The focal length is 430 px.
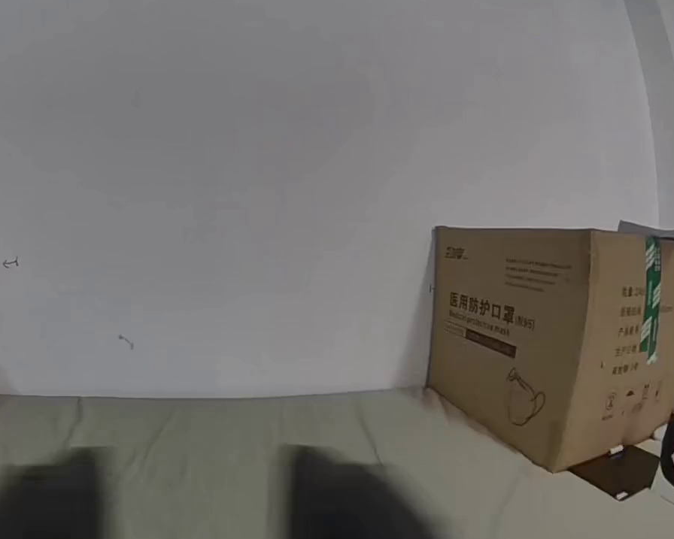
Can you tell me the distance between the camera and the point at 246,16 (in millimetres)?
1095

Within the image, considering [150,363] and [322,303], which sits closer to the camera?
[150,363]

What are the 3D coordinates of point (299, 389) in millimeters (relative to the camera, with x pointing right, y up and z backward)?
(-98, -352, -1229)

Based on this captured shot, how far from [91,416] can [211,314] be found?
0.423 meters

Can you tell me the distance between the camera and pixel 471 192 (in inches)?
54.58

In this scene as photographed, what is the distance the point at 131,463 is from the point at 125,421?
0.696 feet

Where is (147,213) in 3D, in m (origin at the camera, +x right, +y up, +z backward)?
(-0.493, 0.151, -1.042)

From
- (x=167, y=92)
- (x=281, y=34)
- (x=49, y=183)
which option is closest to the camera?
(x=49, y=183)

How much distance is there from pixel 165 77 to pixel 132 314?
26.35 inches

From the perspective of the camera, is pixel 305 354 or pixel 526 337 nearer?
pixel 526 337

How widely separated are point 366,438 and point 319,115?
86.4 cm

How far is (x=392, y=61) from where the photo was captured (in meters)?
1.260

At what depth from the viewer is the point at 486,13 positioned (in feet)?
4.506

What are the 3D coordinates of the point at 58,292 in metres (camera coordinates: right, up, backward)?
(-0.735, -0.063, -0.968)

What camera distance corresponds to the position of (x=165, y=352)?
1.085 metres

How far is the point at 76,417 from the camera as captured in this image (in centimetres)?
86.4

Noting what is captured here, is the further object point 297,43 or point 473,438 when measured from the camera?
point 297,43

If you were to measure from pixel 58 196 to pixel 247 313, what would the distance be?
61.6cm

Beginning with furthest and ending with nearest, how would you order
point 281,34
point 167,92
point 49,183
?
point 281,34 > point 167,92 > point 49,183

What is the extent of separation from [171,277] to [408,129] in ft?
2.736

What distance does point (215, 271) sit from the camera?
1.119 meters

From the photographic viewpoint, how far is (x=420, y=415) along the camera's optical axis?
3.650ft

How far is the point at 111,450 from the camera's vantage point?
2.451ft
